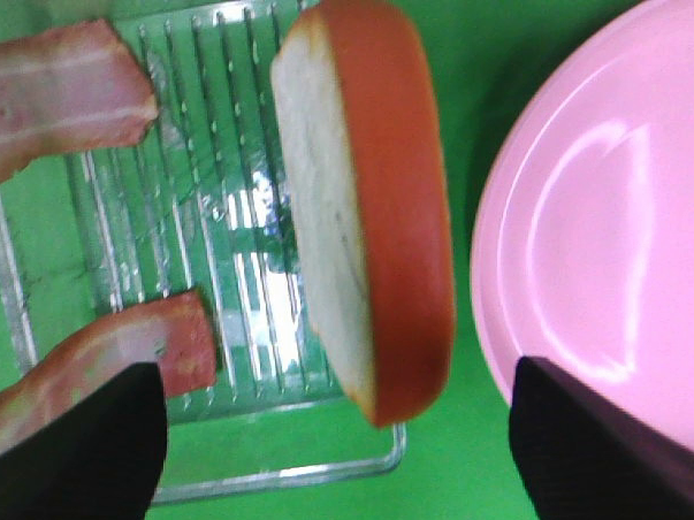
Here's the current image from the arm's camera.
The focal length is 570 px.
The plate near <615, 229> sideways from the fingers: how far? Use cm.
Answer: right: 11.8 centimeters
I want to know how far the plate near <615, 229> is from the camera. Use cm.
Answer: 23.8 centimeters
